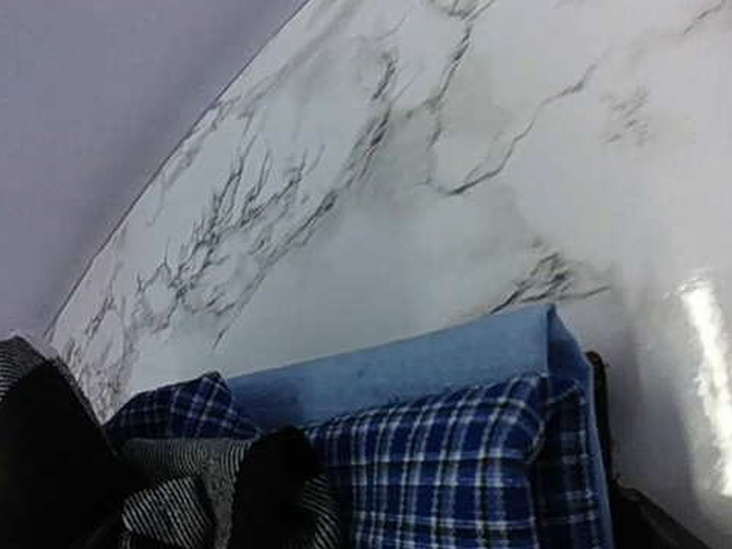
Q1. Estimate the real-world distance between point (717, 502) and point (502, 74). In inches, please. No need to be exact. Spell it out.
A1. Five inches.

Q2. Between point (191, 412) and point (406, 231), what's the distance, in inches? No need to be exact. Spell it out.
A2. Three inches.

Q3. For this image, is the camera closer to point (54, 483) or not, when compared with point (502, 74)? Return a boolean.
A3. True

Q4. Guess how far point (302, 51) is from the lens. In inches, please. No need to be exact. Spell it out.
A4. Nine inches.

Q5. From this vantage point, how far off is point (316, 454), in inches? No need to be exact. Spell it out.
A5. Four inches.

